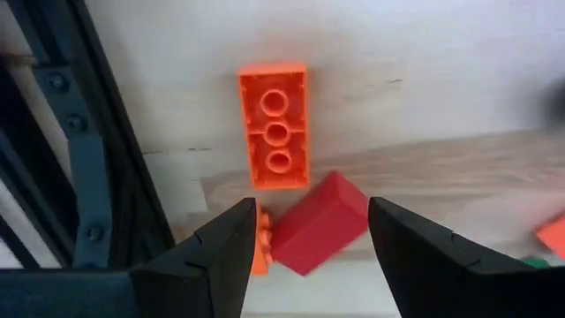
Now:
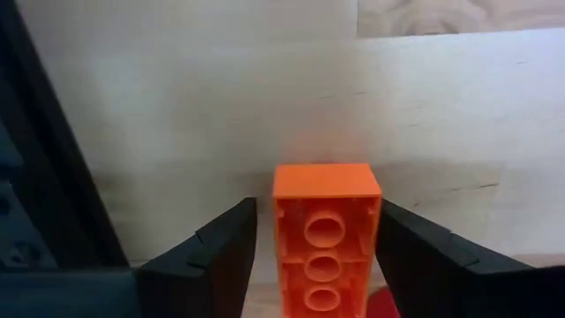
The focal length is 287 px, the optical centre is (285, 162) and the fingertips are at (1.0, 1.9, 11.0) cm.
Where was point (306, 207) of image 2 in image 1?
[260, 83]
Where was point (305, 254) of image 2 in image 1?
[264, 126]
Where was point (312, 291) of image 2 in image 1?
[271, 155]
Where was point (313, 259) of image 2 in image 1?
[269, 126]
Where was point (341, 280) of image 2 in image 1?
[291, 147]
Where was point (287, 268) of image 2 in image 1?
[253, 140]
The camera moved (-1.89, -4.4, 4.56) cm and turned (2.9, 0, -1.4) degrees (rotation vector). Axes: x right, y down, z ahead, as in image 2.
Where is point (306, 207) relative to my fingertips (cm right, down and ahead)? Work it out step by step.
Same point in image 1: (260, 83)
Lens distortion: small
Without the rotation = (260, 83) rotated by (-2.9, 0, 1.4) degrees = (262, 98)
Disparity in y = 98 − 207 = -109 px
Pixels from centre = 98 − 162 = -64 px
Depth = (focal length × move down − pixels from centre × move ahead) ÷ disparity = (287 × (-4.4) − (-64) × 4.56) ÷ (-109) = (-1262.8 − (-291.84)) ÷ (-109) = -970.96 ÷ (-109) = 8.9 cm
Right of the camera = (x − centre x) × depth ÷ focal length = (306 − 285) × 8.9 ÷ 287 = 0.7 cm
Down from the camera = (y − centre y) × depth ÷ focal length = (207 − 162) × 8.9 ÷ 287 = 1.4 cm
From the fingertips = (right, down, depth) − fingertips = (0.7, 1.4, 8.9) − (1.0, 1.9, 11.0) = (-0.3, -0.5, -2.1) cm
Would the fingertips close on that exact spot? maybe
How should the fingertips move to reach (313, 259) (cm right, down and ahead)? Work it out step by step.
Same point in image 1: (269, 126)
Lens distortion: small
Without the rotation = (269, 126) rotated by (-2.9, 0, 1.4) degrees = (270, 140)
Disparity in y = 140 − 259 = -119 px
Pixels from centre = 140 − 162 = -22 px
Depth = (focal length × move down − pixels from centre × move ahead) ÷ disparity = (287 × (-4.4) − (-22) × 4.56) ÷ (-119) = (-1262.8 − (-100.32)) ÷ (-119) = -1162.48 ÷ (-119) = 9.8 cm
Right of the camera = (x − centre x) × depth ÷ focal length = (313 − 285) × 9.8 ÷ 287 = 1.0 cm
Down from the camera = (y − centre y) × depth ÷ focal length = (259 − 162) × 9.8 ÷ 287 = 3.3 cm
From the fingertips = (right, down, depth) − fingertips = (1.0, 3.3, 9.8) − (1.0, 1.9, 11.0) = (0.0, 1.4, -1.2) cm
Would the fingertips close on that exact spot? yes
